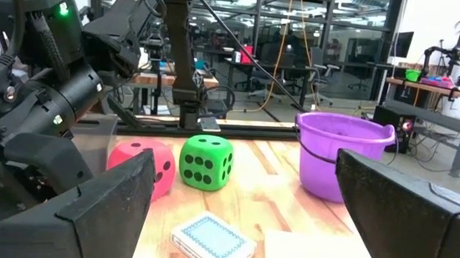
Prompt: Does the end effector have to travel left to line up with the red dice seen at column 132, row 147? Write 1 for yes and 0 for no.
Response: 1

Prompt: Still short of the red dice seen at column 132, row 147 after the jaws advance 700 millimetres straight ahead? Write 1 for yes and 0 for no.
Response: 0

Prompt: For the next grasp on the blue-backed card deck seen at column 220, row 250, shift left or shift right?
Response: Easy: left.

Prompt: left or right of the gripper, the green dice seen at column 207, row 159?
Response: That's left.

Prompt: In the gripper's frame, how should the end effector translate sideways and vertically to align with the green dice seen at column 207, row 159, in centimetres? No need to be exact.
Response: The sideways and vertical offset from the gripper's axis to the green dice seen at column 207, row 159 is 4 centimetres left and 17 centimetres down.

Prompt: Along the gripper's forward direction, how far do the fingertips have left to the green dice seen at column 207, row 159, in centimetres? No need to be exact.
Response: The green dice seen at column 207, row 159 is 31 centimetres ahead.

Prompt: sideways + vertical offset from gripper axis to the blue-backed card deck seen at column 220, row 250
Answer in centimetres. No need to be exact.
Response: The gripper should go 2 centimetres left and 21 centimetres down.

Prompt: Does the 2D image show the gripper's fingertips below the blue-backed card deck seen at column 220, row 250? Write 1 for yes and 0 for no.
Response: 0.

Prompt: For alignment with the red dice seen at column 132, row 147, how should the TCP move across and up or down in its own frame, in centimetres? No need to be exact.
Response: Aligning the claw with the red dice seen at column 132, row 147 in the gripper frame takes 16 centimetres left and 14 centimetres down.

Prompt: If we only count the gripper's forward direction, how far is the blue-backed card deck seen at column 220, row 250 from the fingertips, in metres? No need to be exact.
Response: 0.15 metres along the approach axis.

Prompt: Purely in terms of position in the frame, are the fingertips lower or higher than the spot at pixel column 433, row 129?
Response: In the frame, the fingertips appear lower than the spot at pixel column 433, row 129.

